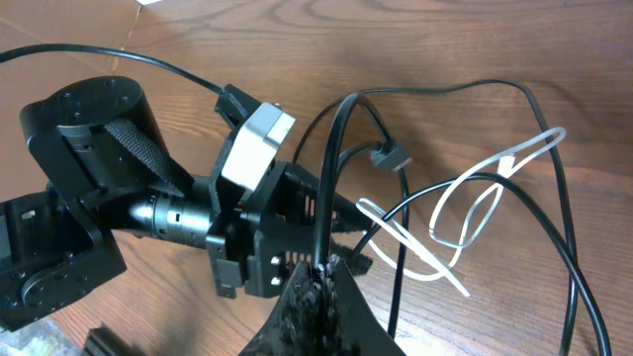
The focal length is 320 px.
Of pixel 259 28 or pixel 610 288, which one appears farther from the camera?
pixel 259 28

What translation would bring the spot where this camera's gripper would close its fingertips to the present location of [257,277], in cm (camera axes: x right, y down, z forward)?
(-3.7, 3.2, 11.9)

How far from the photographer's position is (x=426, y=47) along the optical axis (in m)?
0.409

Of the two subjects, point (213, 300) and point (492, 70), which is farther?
point (213, 300)

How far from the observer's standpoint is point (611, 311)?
0.853 feet

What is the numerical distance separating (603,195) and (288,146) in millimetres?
360

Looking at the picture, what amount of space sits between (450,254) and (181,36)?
72.2 cm

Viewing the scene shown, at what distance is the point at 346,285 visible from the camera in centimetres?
7.9

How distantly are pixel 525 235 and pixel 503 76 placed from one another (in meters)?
0.174

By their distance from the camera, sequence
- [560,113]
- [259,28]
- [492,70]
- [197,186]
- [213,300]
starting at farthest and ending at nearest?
[259,28] > [213,300] > [492,70] > [560,113] > [197,186]

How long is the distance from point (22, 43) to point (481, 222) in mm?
984

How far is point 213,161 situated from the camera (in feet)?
1.824

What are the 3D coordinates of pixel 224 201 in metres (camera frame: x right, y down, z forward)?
(-0.058, 0.016, 0.209)

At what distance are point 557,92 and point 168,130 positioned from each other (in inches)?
24.97

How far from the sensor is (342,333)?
6.3cm

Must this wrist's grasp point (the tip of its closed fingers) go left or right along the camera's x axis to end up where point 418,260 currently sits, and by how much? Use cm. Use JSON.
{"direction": "right", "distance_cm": 11.4}

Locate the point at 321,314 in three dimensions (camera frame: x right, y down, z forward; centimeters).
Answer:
(0.2, 3.3, 7.7)

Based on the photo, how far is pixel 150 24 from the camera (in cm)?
82.9

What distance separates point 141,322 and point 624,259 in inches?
25.11

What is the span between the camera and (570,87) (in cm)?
31.7

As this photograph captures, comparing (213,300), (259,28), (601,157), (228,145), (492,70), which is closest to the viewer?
(228,145)

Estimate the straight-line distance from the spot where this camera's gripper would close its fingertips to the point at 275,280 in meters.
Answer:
0.132

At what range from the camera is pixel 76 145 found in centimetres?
19.0

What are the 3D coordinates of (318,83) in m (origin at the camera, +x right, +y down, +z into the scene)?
(0.008, -0.140, 0.484)

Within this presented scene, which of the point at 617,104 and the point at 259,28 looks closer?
the point at 617,104

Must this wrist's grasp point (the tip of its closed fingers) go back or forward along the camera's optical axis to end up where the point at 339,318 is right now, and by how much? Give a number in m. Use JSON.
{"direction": "back", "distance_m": 0.028}

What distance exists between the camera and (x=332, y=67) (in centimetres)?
47.9
